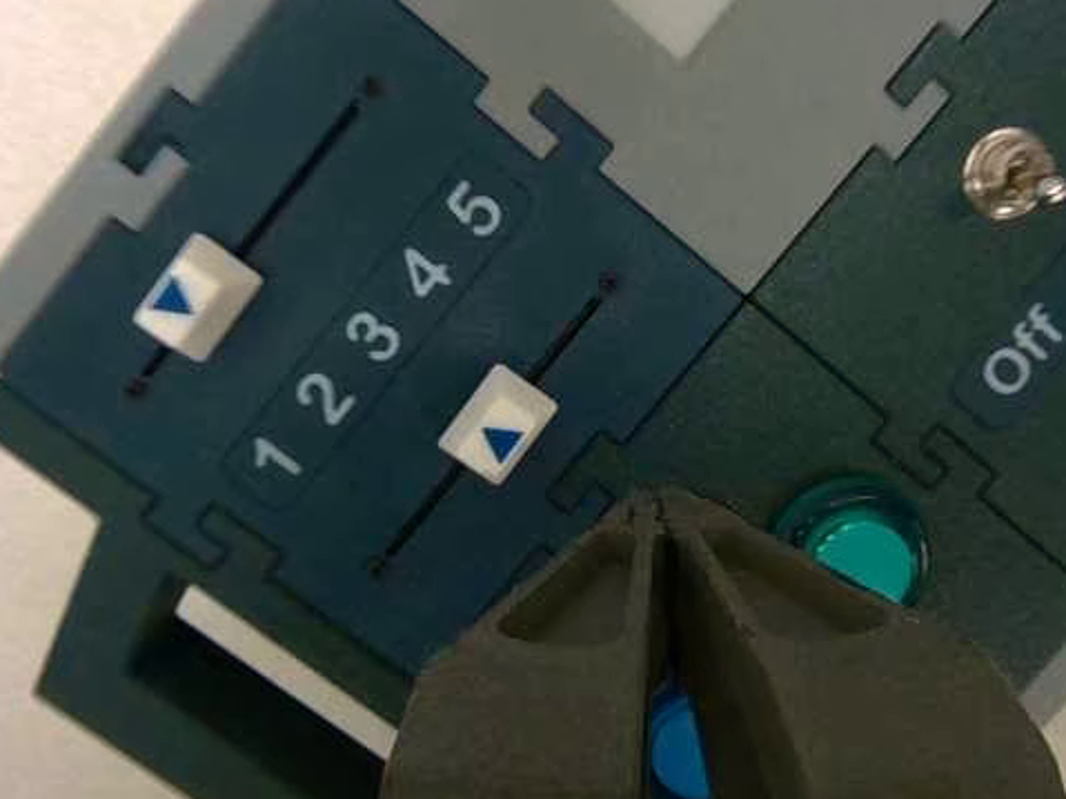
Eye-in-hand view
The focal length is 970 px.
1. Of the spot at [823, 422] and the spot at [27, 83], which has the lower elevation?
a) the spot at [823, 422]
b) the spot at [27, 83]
b) the spot at [27, 83]
